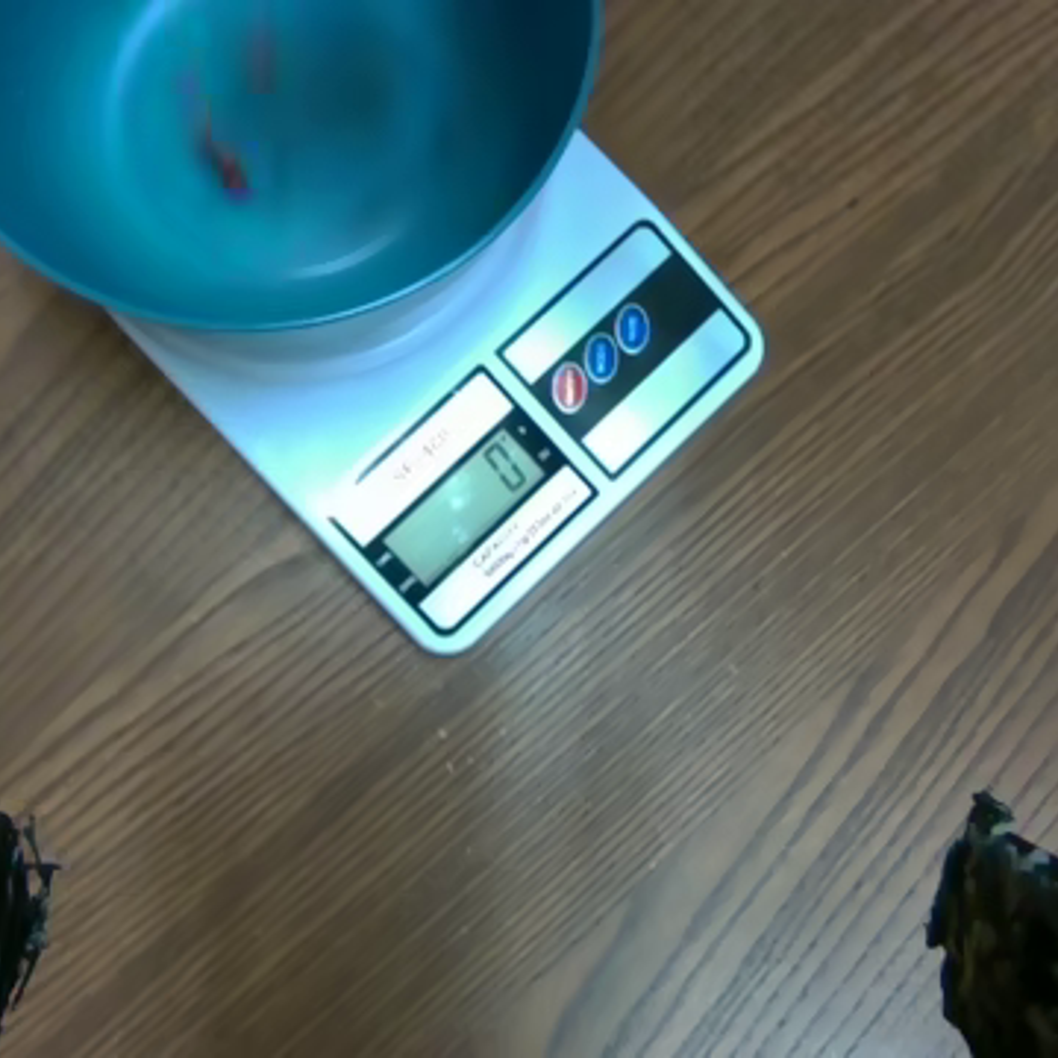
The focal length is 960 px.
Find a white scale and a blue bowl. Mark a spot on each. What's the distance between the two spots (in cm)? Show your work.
White scale: pixel (456, 421), depth ≈ 29.9 cm
Blue bowl: pixel (392, 107), depth ≈ 28.8 cm
Gap across the image ≈ 9.6 cm
Depth gap = 29.9 − 28.8 = 1.1 cm
Distance = √(gap across the image² + depth gap²) = √(9.6² + 1.1²) = 9.7 cm
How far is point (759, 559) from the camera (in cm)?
32.2
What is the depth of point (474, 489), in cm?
29.9
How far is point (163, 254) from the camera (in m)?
0.276
